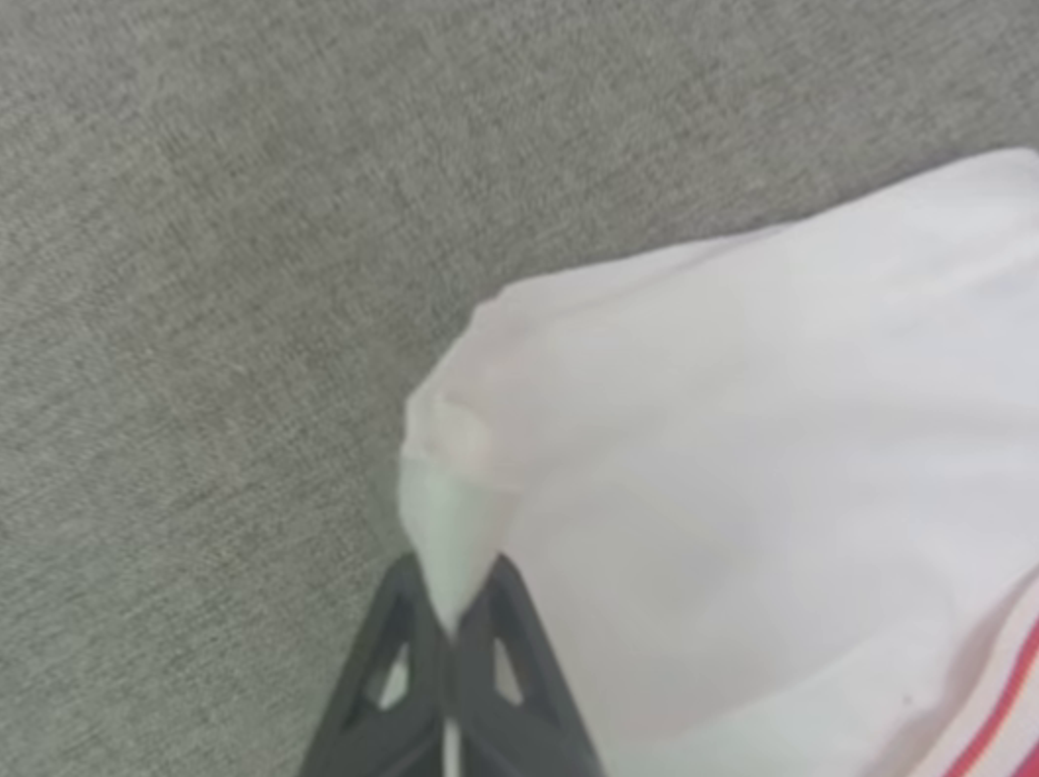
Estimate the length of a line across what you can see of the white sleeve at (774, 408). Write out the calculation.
Actual span ≈ 7.9 cm
Endpoints: (656, 253), (969, 661)
Span in the image = √((969 − 656)² + (661 − 253)²) = 514 px
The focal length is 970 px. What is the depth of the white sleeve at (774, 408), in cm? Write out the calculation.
Depth = focal length × actual span / span in the image = 970 × 7.9 / 514 = 14.9 cm
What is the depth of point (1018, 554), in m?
0.147
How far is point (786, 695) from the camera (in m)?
0.146
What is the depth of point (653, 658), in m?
0.144
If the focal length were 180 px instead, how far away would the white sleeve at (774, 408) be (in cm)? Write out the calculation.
Depth = focal length × actual span / span in the image = 180 × 7.9 / 514 = 2.8 cm
